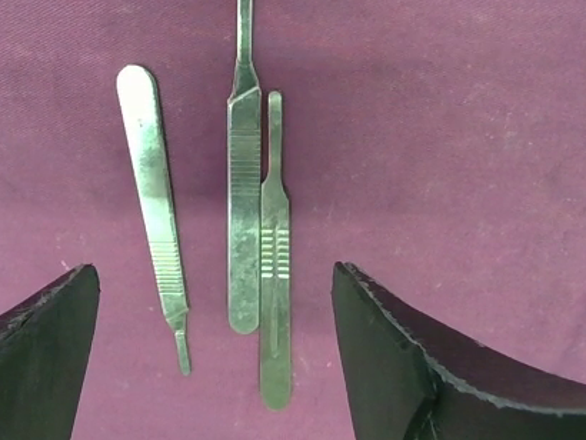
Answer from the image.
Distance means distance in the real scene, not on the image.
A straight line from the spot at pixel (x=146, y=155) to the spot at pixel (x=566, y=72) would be 12 centimetres long.
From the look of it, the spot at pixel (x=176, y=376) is 22 centimetres from the camera.
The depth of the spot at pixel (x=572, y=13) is 14 centimetres.
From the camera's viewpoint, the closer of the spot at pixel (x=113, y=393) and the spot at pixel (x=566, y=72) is the spot at pixel (x=566, y=72).
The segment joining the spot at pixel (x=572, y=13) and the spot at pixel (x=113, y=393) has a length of 21 centimetres.
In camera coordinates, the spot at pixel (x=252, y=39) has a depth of 14 centimetres.
